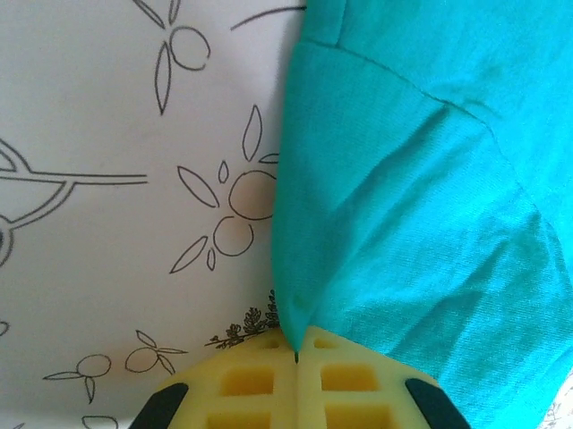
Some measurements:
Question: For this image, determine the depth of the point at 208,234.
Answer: Looks like 2.8 inches.

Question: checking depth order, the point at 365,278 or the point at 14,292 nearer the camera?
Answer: The point at 14,292 sits closer.

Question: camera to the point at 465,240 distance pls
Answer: It's about 4.2 inches away.

